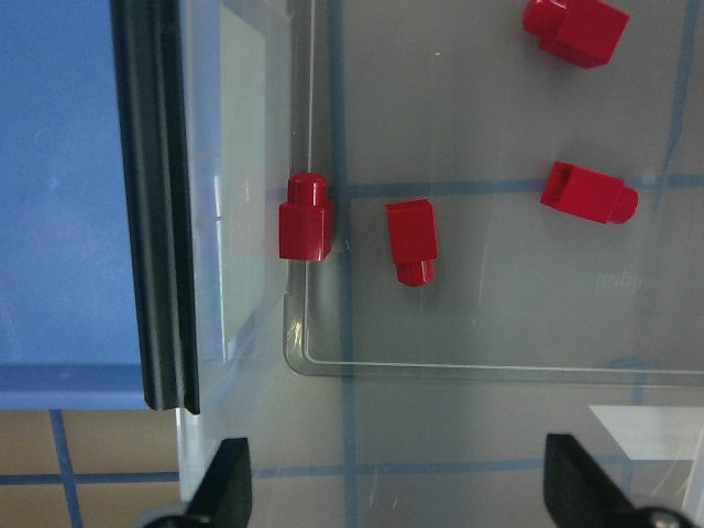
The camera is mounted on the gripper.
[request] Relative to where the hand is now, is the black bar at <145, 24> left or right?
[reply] Left.
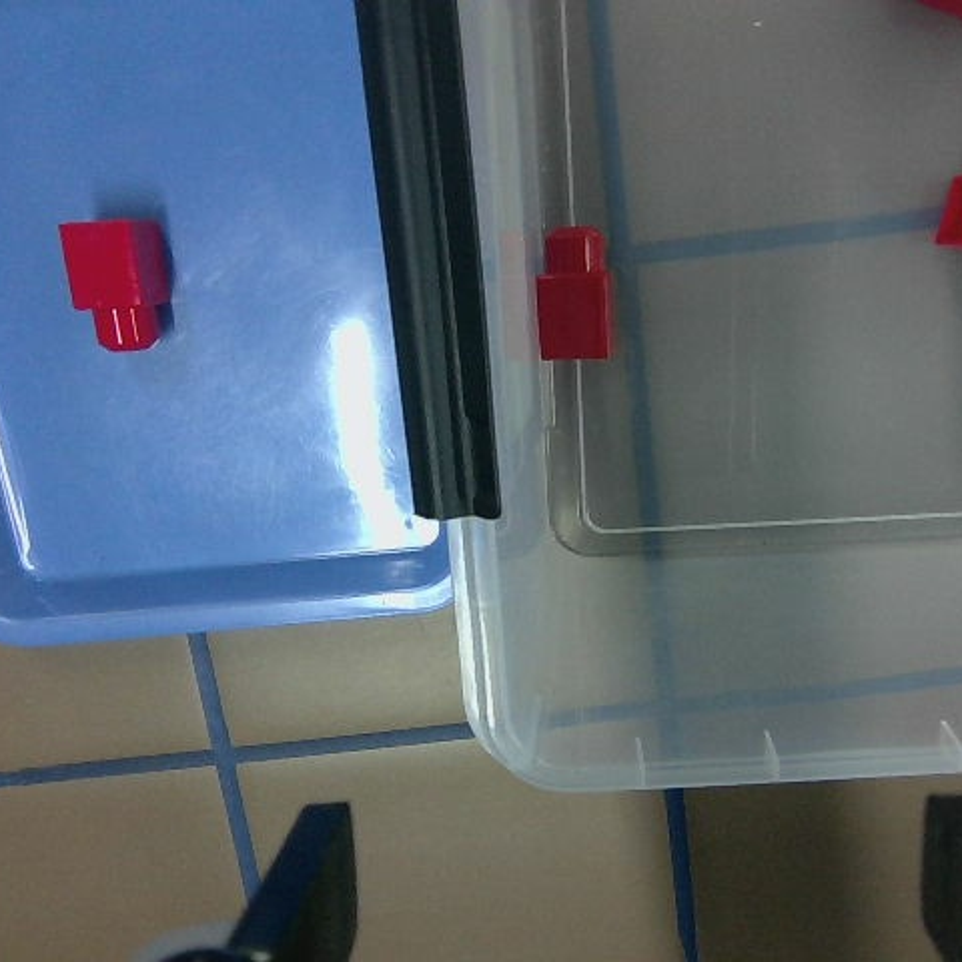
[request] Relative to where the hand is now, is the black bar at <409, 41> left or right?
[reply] Left.
